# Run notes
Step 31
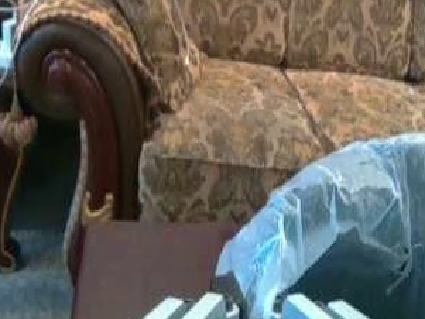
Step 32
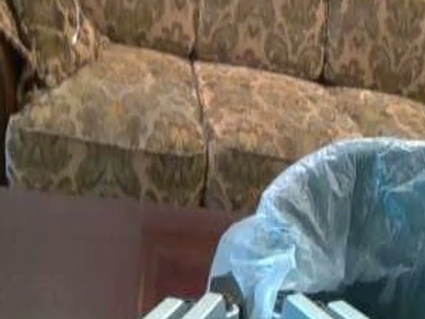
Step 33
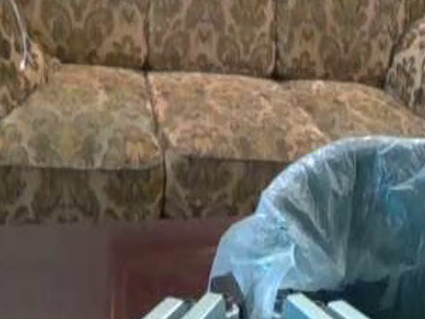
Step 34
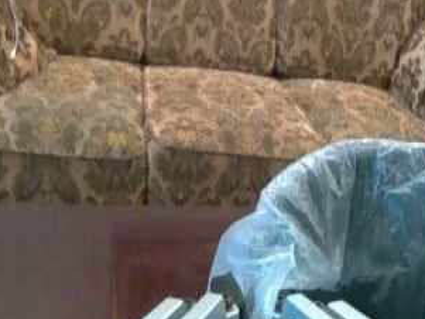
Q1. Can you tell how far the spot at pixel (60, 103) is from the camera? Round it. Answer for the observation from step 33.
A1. 1.3 m

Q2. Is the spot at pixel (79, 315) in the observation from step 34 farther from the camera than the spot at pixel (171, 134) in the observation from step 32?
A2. No

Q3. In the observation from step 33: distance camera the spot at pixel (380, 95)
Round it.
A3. 1.9 m

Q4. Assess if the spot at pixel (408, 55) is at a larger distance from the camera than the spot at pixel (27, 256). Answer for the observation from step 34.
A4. Yes

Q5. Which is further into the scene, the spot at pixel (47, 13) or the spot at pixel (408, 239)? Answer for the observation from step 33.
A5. The spot at pixel (47, 13)

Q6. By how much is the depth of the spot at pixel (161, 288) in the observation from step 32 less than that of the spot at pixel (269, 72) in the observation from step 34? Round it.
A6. 1.1 m

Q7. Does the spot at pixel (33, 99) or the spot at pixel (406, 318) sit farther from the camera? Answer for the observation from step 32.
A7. The spot at pixel (33, 99)

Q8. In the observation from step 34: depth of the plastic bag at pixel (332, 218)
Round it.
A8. 0.3 m

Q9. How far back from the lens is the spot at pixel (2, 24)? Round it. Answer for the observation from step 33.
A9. 1.3 m

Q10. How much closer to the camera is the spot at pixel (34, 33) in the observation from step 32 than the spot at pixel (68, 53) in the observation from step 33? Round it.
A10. 0.4 m

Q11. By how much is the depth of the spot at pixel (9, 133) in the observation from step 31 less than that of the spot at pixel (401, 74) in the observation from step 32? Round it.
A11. 0.7 m

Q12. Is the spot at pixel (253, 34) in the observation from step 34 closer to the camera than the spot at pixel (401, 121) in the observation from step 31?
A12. No

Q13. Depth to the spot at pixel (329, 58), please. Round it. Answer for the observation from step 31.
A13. 1.7 m

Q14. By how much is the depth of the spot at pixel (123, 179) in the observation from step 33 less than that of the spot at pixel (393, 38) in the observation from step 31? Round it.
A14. 0.5 m

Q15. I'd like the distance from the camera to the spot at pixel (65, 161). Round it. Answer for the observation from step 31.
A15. 1.3 m

